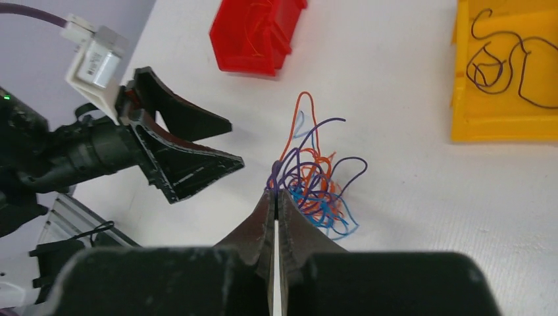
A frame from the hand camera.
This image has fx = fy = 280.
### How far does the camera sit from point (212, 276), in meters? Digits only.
0.031

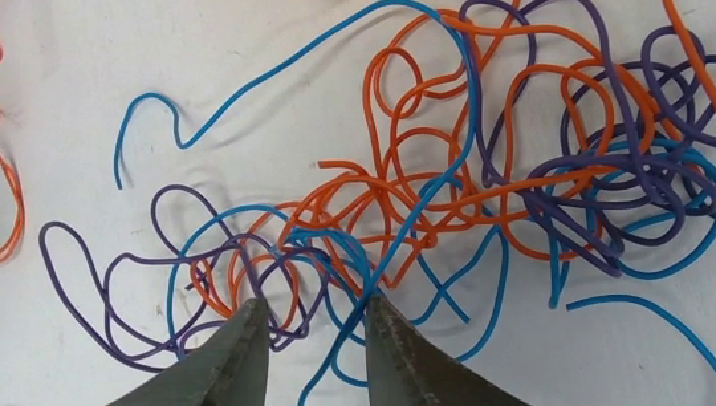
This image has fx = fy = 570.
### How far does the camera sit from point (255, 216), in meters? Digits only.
0.219

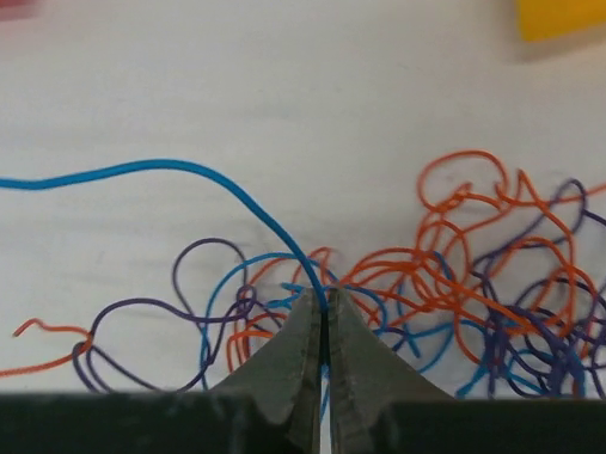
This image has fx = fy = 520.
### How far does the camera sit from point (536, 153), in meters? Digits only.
0.204

